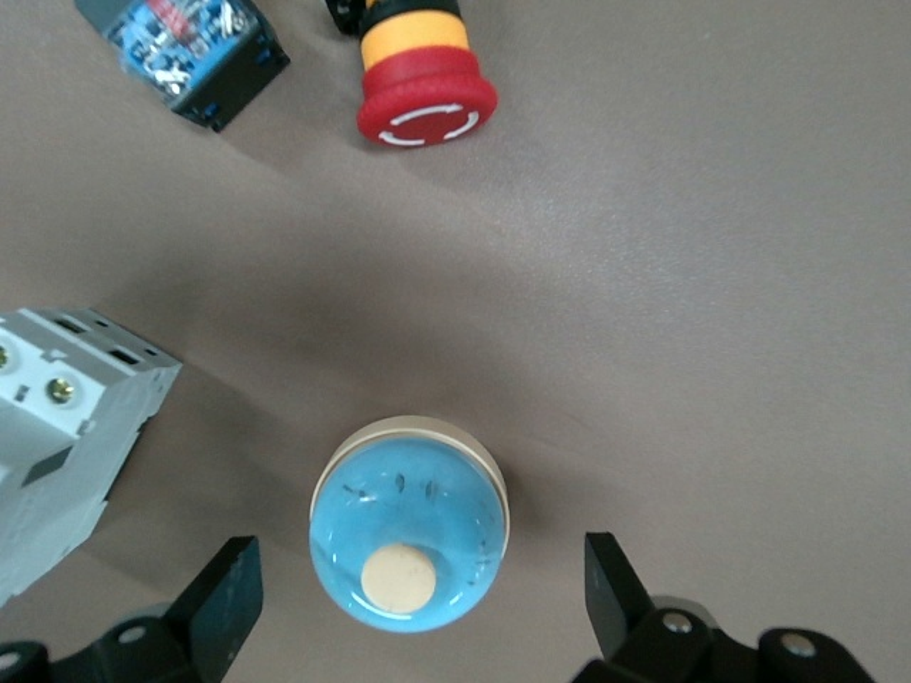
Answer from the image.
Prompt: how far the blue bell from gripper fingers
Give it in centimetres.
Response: 2.0

